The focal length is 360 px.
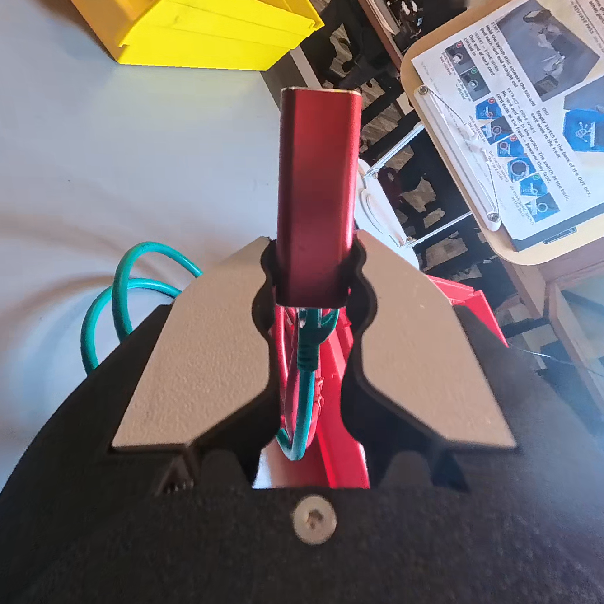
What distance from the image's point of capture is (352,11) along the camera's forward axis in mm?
1619

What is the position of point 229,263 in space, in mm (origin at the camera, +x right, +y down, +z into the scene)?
(-22, -13, 111)

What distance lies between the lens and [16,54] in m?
0.238

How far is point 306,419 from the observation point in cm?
13.3

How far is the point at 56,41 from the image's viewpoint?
265 mm

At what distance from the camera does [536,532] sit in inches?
2.02

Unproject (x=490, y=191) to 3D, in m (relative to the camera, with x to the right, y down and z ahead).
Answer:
(0.243, -0.144, 0.444)

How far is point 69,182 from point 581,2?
60.3 cm

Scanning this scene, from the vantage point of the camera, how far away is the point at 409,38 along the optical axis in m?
1.559

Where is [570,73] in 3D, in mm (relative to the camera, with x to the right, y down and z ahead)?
(335, -285, 411)

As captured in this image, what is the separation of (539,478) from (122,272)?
181 mm

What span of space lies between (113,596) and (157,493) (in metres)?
0.014

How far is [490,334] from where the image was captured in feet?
0.277

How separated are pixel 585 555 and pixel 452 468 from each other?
1.9cm

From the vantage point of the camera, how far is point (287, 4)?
44.8 centimetres

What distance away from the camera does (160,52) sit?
0.314 m
